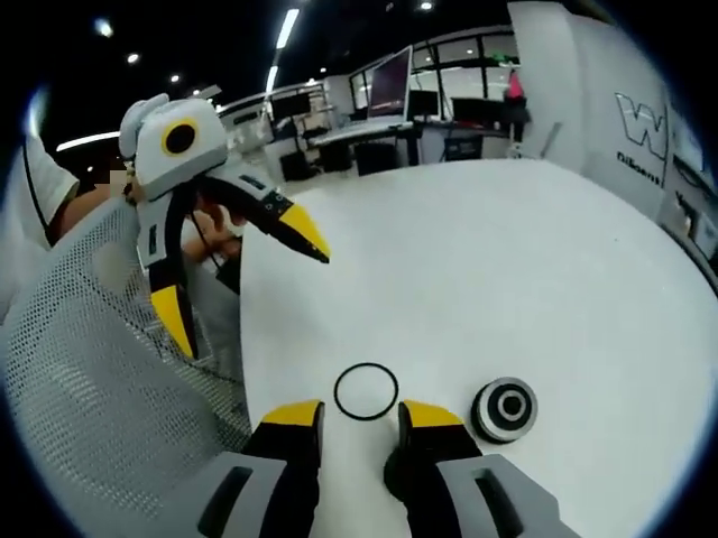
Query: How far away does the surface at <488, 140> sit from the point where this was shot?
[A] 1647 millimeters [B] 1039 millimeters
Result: A
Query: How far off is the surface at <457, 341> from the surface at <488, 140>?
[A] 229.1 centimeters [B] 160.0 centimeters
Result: A
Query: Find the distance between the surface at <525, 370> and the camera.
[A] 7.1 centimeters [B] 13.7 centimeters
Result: B
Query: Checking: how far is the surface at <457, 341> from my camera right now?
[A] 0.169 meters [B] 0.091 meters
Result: A
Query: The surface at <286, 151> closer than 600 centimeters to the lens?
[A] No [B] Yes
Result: B
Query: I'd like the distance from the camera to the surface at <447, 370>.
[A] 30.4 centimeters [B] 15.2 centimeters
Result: B
